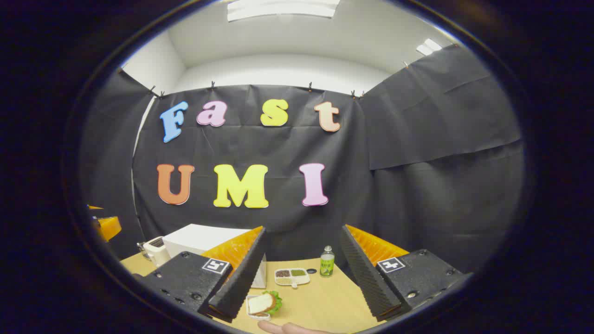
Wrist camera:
The bottle seen at (327, 263) has a depth from the camera of 50.7 centimetres.
As for the sectioned white dish seen at (291, 276) and the spot at (251, 215), the farther away is the spot at (251, 215).
Of the pair the spot at (409, 172) and the microwave oven seen at (199, 239), the one farther out is the spot at (409, 172).
